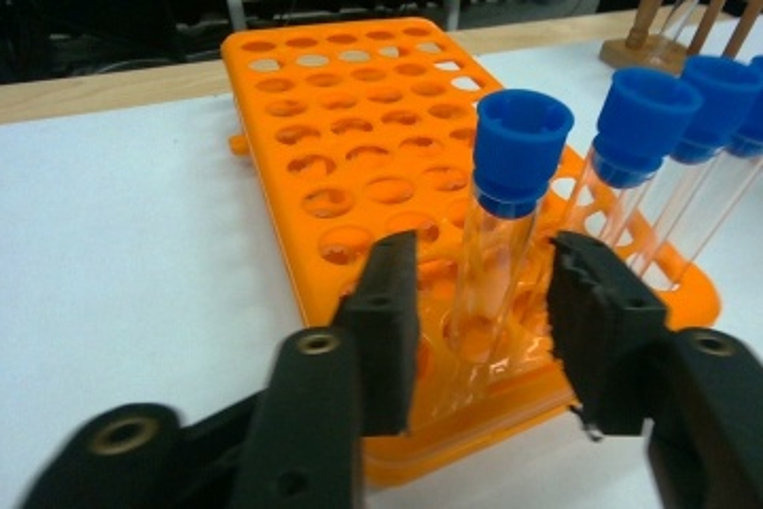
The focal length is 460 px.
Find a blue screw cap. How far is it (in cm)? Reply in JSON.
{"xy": [728, 83], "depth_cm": 9.6}
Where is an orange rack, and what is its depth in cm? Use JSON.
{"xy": [359, 92], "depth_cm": 21.6}
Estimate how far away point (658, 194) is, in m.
0.112
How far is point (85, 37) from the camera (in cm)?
154.7
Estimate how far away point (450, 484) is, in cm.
14.6
